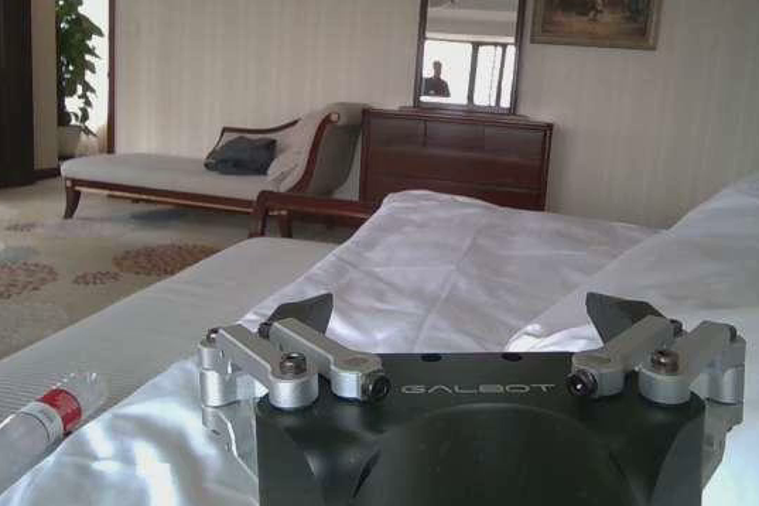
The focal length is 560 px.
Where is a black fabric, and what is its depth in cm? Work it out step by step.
Position in the image: (238, 156)
Endpoints: (207, 155), (273, 155)
Apparent size = 273 - 207 = 66 px
True size: about 43.1 cm
Distance from the camera = focal length * true size / apparent size = 560 * 43.1 / 66 = 365.7 cm
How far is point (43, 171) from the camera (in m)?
4.674
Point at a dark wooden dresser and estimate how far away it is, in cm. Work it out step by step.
Position in the image: (482, 156)
Endpoints: (362, 153), (547, 162)
Apparent size = sqrt((547 - 362)^2 + (162 - 153)^2) = 185 px
True size: about 113.1 cm
Distance from the camera = focal length * true size / apparent size = 560 * 113.1 / 185 = 342.4 cm
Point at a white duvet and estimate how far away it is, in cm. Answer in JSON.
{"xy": [445, 274], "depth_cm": 108.3}
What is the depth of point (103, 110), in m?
4.743
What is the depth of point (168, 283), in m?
1.418
